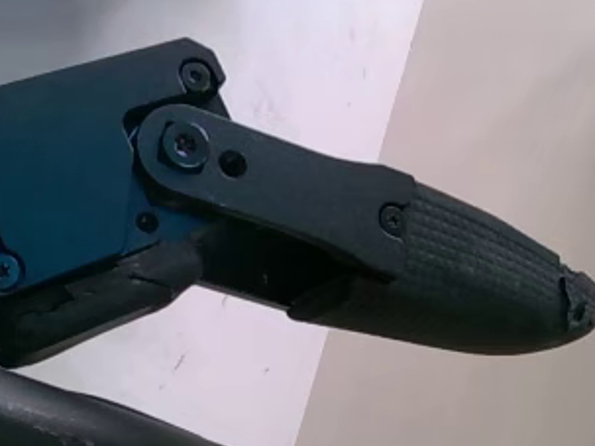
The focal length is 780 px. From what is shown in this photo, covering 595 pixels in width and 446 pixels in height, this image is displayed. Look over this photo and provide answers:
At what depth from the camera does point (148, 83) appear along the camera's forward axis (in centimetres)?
8.7

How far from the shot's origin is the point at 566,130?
2.362ft

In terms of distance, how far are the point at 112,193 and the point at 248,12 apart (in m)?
0.33

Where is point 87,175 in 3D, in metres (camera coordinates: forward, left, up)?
(0.080, 0.022, 0.005)

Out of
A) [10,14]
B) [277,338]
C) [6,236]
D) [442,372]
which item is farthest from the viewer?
[442,372]

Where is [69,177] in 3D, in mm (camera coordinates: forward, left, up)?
(80, 24, 5)

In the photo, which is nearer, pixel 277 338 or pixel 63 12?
pixel 63 12

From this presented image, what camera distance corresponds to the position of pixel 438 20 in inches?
31.77

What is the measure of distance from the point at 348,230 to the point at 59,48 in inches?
8.60

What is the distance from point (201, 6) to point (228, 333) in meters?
0.16

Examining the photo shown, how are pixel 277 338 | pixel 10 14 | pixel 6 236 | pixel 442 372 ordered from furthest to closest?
pixel 442 372 > pixel 277 338 > pixel 10 14 > pixel 6 236

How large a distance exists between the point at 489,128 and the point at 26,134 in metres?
0.70

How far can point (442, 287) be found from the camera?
93 millimetres

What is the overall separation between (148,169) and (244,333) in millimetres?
340

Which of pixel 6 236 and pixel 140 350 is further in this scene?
pixel 140 350

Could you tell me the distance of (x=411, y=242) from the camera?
92 mm

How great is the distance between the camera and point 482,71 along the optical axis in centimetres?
76.9

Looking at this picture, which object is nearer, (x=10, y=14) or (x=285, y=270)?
(x=285, y=270)

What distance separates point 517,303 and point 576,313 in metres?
0.01

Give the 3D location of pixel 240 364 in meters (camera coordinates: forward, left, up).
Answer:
(0.417, 0.031, -0.077)

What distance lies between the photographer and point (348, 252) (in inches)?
3.42

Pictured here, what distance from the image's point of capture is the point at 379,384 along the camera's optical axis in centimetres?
68.0

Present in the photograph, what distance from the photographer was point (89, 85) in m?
0.08
